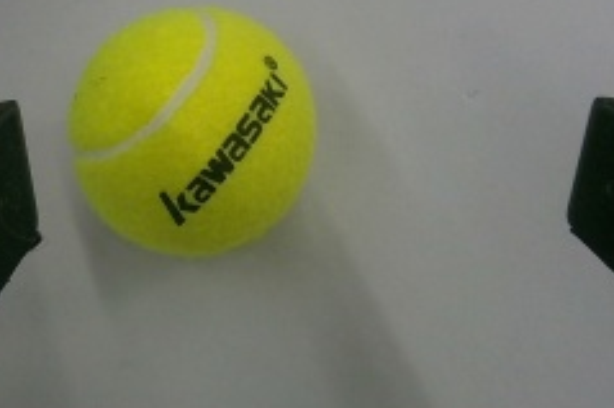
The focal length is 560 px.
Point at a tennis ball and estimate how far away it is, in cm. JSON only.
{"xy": [191, 111], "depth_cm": 12.3}
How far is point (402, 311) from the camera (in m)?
0.164
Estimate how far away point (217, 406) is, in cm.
15.2
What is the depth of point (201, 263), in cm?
17.0
